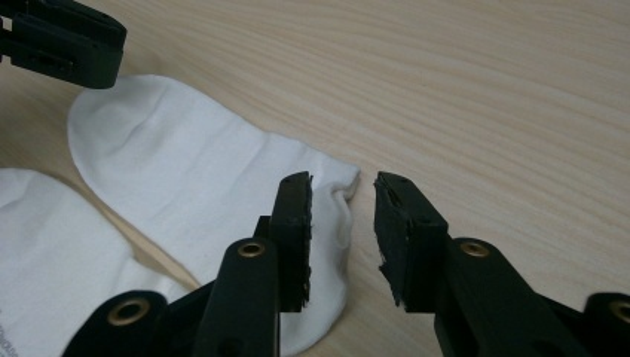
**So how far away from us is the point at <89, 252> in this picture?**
Its depth is about 156 millimeters.

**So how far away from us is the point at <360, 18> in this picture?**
Its depth is about 224 millimeters.

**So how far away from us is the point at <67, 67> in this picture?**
Its depth is about 147 millimeters.

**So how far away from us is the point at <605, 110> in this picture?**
Its depth is about 170 millimeters.

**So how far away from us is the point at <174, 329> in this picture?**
Its depth is about 61 millimeters.

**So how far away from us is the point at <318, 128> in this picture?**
Its depth is about 181 millimeters.

